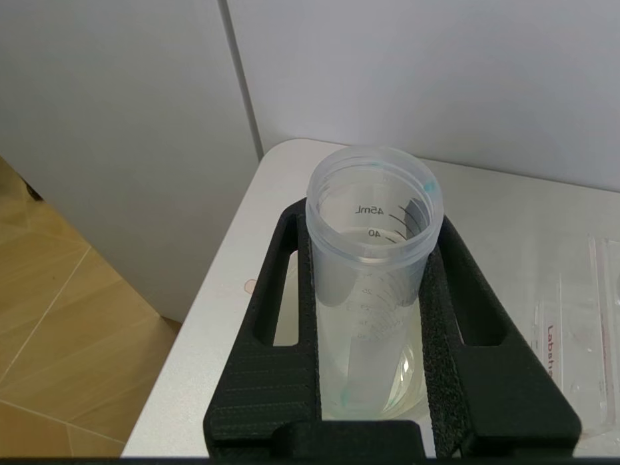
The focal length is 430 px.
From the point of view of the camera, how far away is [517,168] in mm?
294

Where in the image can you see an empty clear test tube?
(369,256)

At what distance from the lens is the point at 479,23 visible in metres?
0.220

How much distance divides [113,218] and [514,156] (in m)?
0.586

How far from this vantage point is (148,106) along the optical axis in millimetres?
389

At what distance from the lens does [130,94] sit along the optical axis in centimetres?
38.6

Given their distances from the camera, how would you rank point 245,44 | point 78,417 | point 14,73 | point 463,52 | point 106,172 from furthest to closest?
1. point 78,417
2. point 106,172
3. point 14,73
4. point 245,44
5. point 463,52

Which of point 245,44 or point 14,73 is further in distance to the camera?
point 14,73

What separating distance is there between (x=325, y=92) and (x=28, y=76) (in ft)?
1.034

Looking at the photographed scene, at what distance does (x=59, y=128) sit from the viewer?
48.4 cm

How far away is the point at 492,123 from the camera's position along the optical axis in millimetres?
270

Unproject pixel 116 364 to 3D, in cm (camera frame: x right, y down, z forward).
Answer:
(-48.6, 33.2, 110.0)

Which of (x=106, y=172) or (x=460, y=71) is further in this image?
(x=106, y=172)

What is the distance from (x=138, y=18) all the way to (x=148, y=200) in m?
0.295

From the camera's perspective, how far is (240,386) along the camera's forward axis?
7.3cm

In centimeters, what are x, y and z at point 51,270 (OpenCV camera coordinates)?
(-74.7, 10.9, 126.6)

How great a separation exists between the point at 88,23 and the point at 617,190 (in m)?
0.400

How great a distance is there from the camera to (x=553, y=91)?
238 mm
